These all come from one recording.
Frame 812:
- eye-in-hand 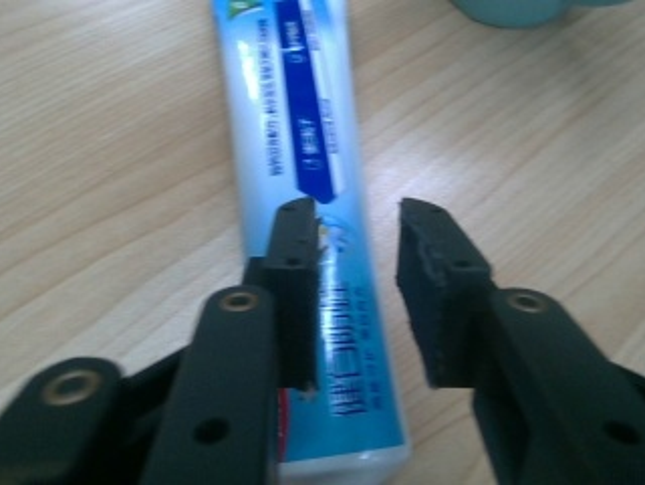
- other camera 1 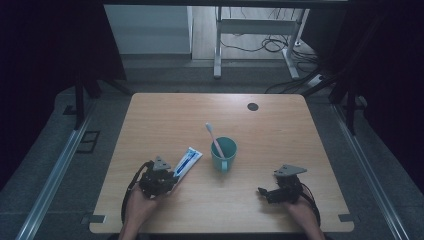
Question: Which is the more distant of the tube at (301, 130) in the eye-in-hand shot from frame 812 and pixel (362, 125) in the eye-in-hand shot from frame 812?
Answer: Pixel (362, 125) in the eye-in-hand shot from frame 812.

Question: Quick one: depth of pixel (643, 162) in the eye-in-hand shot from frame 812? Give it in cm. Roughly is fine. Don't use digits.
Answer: Seventeen centimetres.

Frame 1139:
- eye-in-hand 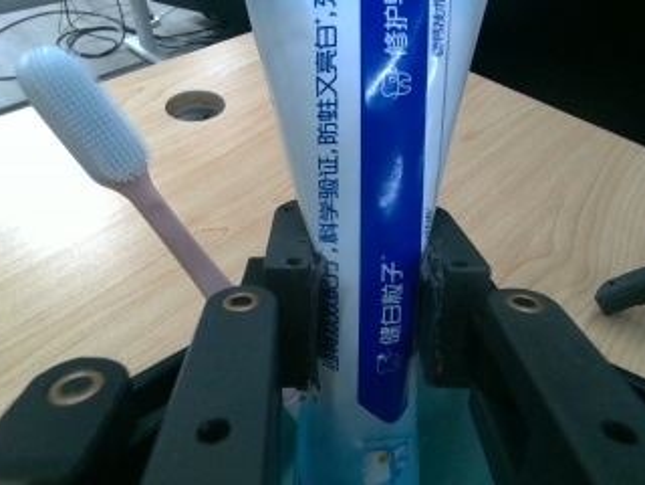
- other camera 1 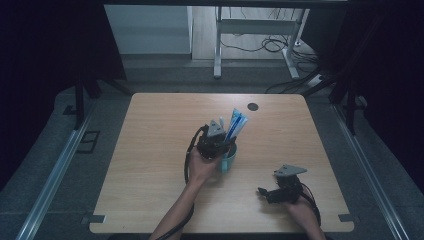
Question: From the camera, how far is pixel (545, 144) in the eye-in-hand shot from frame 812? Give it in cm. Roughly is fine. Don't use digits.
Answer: Seventeen centimetres.

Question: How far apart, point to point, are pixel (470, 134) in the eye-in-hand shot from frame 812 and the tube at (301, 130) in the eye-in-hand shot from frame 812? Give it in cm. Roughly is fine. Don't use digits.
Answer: Seven centimetres.

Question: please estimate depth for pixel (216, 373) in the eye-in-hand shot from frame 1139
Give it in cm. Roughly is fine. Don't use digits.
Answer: Six centimetres.

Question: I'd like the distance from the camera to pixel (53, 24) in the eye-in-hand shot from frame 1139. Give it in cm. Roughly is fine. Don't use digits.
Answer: One hundred seventy-six centimetres.

